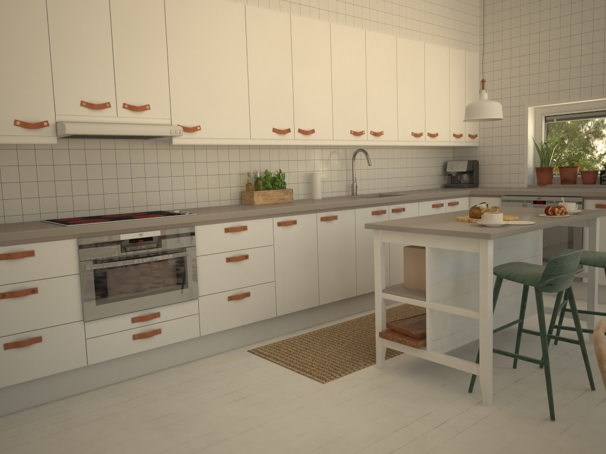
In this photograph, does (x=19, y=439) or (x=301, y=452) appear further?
(x=19, y=439)

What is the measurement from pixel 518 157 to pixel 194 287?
3.67m

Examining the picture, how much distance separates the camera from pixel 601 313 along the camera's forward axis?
10.5 ft

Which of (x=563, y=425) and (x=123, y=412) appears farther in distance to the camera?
(x=123, y=412)

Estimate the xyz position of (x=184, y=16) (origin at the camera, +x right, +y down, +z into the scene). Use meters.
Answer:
(-0.75, -1.31, 3.32)

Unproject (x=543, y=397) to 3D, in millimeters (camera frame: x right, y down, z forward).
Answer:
(1216, 883, 2653)

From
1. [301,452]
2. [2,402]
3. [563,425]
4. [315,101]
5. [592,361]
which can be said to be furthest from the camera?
[315,101]

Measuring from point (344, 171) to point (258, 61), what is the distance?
1.44 m

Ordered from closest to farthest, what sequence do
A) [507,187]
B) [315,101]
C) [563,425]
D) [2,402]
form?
[563,425] → [2,402] → [315,101] → [507,187]

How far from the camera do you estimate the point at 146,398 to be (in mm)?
2793

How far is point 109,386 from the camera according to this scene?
9.75 feet

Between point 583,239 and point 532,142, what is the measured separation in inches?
51.8

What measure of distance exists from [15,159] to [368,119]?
270 centimetres

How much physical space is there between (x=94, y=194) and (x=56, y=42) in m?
0.95

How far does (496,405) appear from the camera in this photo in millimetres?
2585

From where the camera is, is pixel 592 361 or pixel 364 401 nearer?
pixel 364 401

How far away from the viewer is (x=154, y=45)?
3208mm

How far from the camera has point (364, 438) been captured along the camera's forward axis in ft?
7.57

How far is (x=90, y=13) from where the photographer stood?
2.95m

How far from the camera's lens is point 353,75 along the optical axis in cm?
432

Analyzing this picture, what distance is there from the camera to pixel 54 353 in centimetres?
272

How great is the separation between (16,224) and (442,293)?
240cm

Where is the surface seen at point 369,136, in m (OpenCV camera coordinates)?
(0.57, -0.74, 4.49)
